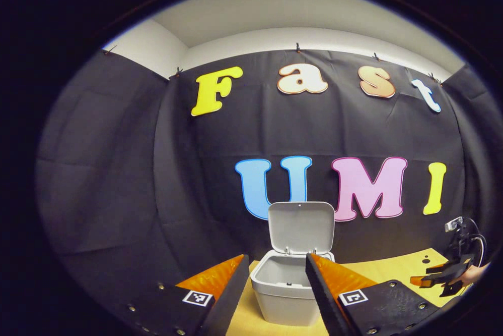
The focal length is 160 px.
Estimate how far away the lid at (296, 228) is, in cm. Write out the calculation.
True span ≈ 19.8 cm
Edge pixels: (269, 228), (334, 228)
Span in pixels = 334 − 269 = 65 px
Distance = focal length × true span / span in pixels = 160 × 19.8 / 65 = 48.7 cm
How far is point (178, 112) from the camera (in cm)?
70.6
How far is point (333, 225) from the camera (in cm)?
43.9
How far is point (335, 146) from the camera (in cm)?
65.1
